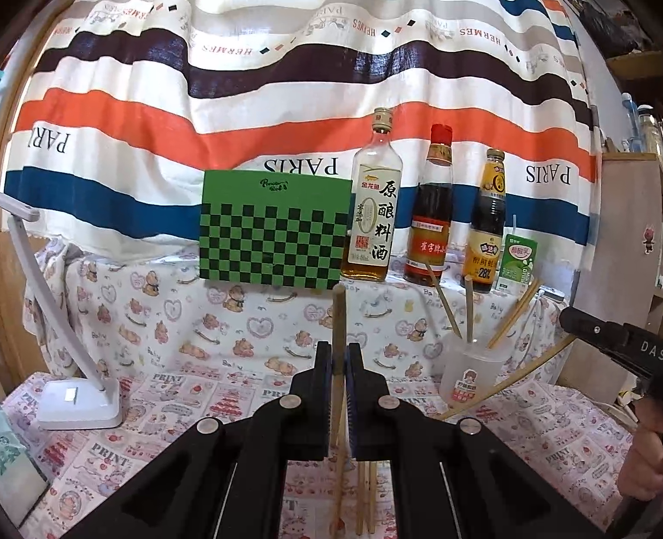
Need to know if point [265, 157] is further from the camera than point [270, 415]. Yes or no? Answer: Yes.
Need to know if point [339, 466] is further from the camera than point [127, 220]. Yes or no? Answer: No.
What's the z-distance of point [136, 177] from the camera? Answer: That's 28.3 cm.
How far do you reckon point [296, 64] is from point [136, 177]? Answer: Around 27.1 cm, point to point.
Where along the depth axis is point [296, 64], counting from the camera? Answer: It's 28.8 cm away.
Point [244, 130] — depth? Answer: I'd estimate 32.6 cm.
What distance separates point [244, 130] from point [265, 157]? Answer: My estimate is 6.8 cm.
